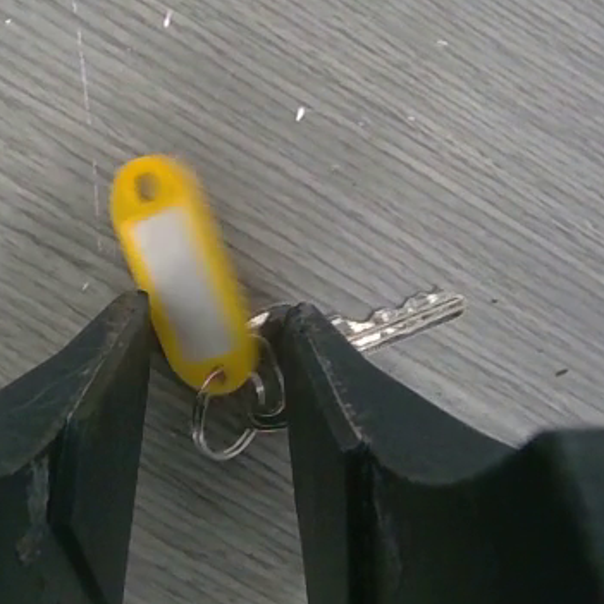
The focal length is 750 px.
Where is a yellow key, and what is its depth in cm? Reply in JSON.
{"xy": [164, 221], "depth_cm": 13.9}
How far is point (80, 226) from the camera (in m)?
0.153
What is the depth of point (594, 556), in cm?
3.2
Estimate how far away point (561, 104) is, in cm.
16.9
